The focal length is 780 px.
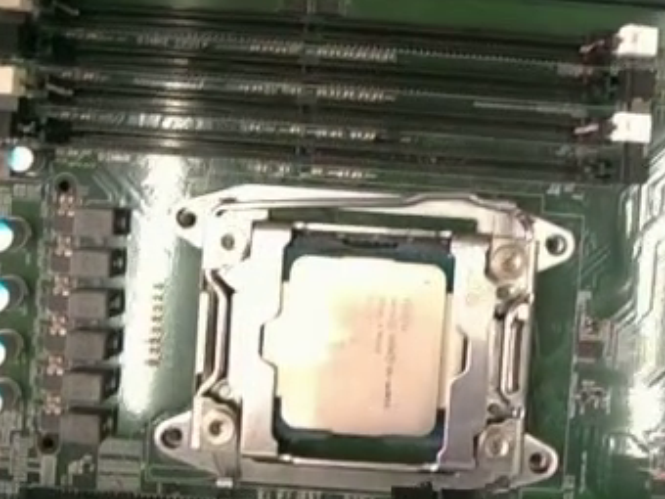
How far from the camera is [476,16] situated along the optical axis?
0.641 feet

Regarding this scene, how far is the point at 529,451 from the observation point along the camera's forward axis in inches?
7.85

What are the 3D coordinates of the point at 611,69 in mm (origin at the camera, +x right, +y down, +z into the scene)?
(69, -44, 184)

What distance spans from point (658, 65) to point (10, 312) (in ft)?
0.594

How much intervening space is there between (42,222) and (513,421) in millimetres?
132

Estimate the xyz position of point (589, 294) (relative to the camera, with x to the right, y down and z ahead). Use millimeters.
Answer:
(67, 12, 198)

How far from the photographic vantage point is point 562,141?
0.637ft

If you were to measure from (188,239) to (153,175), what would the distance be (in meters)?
0.019

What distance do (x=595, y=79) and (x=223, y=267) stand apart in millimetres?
105

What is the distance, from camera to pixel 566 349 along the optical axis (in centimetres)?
19.9

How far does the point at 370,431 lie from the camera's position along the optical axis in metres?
0.195

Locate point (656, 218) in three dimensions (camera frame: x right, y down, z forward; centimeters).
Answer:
(8.5, -0.8, 19.6)

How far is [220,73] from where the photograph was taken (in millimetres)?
200

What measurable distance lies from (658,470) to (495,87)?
0.109 m

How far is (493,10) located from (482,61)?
1.4cm

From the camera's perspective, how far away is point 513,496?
0.202 metres

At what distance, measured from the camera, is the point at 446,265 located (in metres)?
0.195

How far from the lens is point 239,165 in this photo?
202 mm
